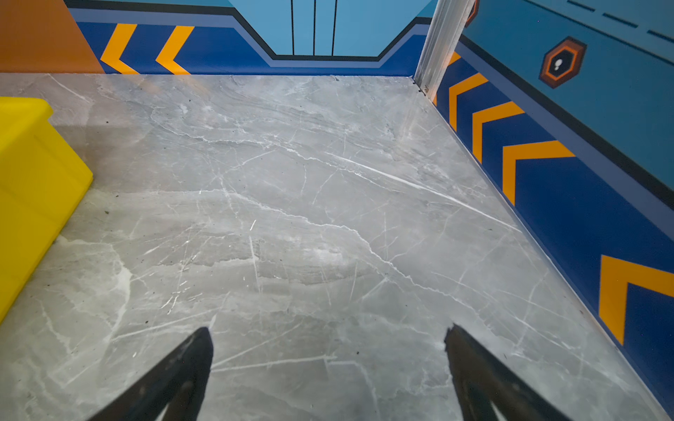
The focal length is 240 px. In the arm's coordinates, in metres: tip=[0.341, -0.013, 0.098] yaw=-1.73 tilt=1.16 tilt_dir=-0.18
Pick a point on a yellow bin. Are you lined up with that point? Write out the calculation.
Yellow bin: at (57, 173)
Where the gripper would land if lowered vertically: (318, 370)
Offset right in the image: about -0.230 m
Offset up in the image: about 0.129 m
Image right, in the arm's axes = (cos(yaw), sin(yaw)) = (cos(-1.73), sin(-1.73)) = (-0.159, -0.987)
Image up, in the arm's axes = (-sin(yaw), cos(yaw)) = (0.987, -0.159)
Move = offset right * image right + offset up * image up = -0.230 * (-0.159, -0.987) + 0.129 * (0.987, -0.159) = (0.164, 0.206) m
Target = tip + move = (0.341, -0.013) + (0.164, 0.206) = (0.505, 0.193) m
Length of the move = sqrt(0.164^2 + 0.206^2) = 0.263 m
Lined up (within 0.02 m)? 0.263 >= 0.02, so no
